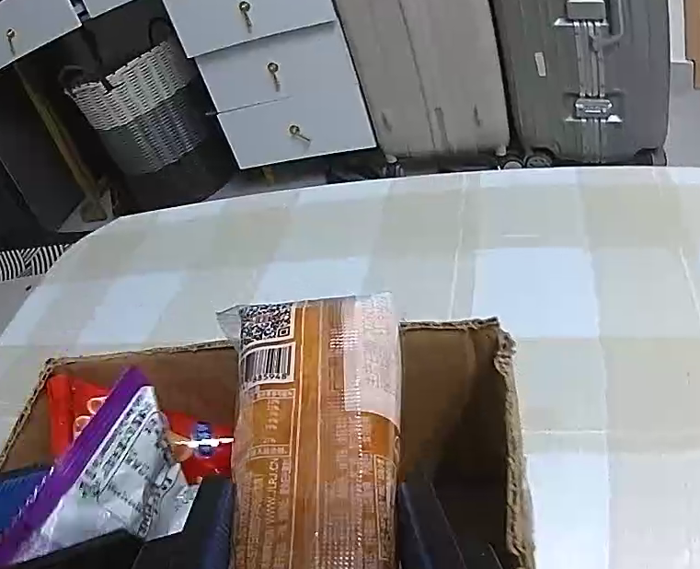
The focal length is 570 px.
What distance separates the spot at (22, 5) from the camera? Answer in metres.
The spot at (22, 5) is at a depth of 1.06 metres.

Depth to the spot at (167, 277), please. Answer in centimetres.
In this image, the depth of the spot at (167, 277) is roughly 44 centimetres.

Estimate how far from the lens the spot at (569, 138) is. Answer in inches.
In this image, the depth of the spot at (569, 138) is roughly 44 inches.

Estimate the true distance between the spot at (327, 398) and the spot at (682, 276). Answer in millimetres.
Between the spot at (327, 398) and the spot at (682, 276), the distance is 278 millimetres.

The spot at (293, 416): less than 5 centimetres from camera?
No

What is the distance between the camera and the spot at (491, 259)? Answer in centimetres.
The camera is separated from the spot at (491, 259) by 36 centimetres.

